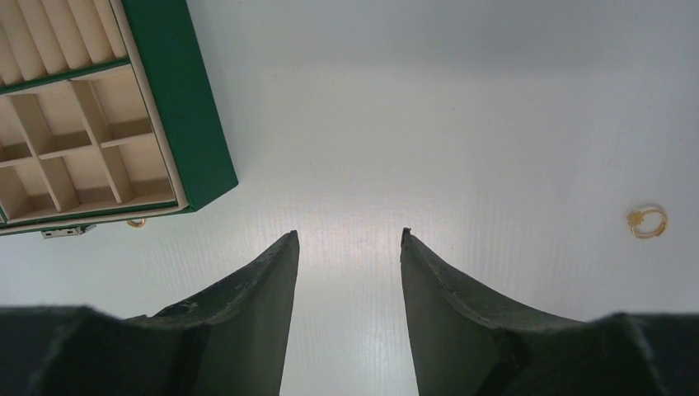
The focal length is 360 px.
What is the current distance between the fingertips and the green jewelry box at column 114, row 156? approx. 18.0 cm
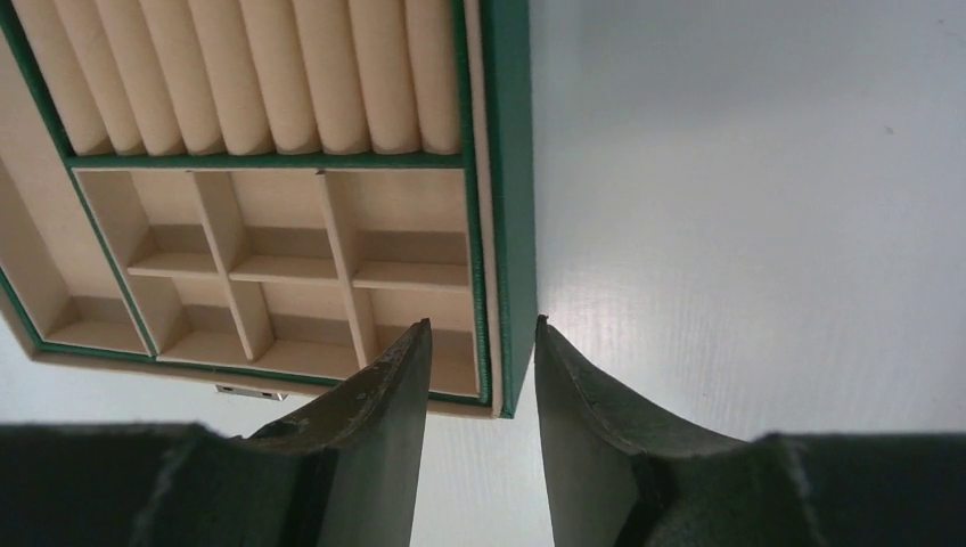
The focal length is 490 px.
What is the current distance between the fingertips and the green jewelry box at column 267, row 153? approx. 8.5 cm
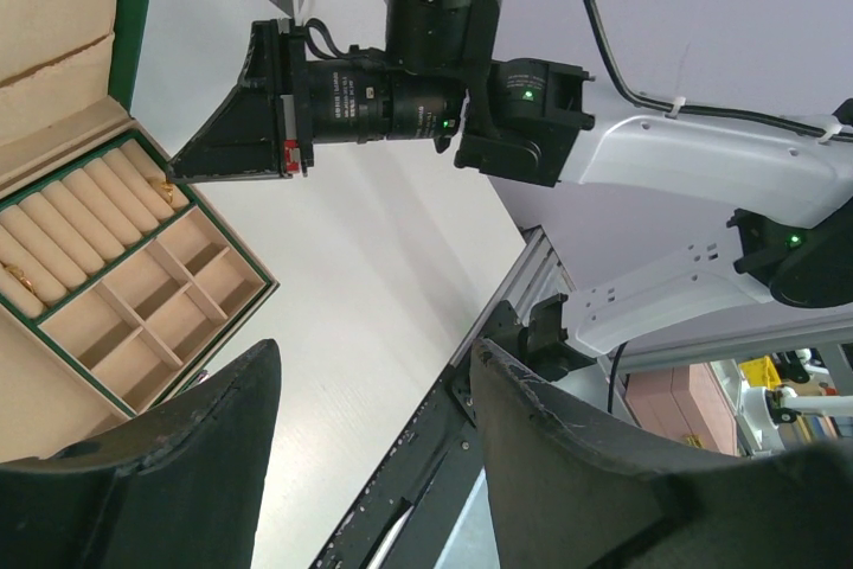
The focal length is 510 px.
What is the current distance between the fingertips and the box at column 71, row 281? approx. 26.5 cm
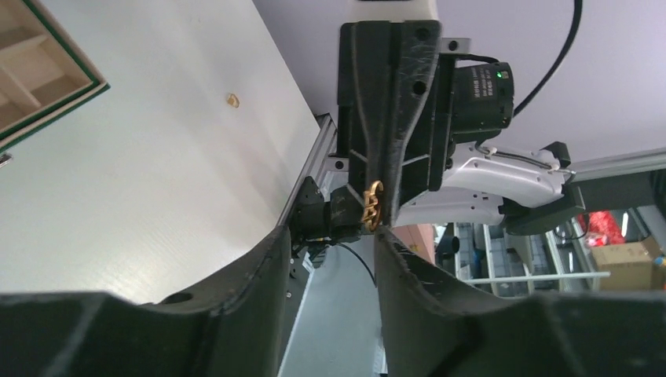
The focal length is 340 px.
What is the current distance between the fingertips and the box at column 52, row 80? approx. 26.9 cm
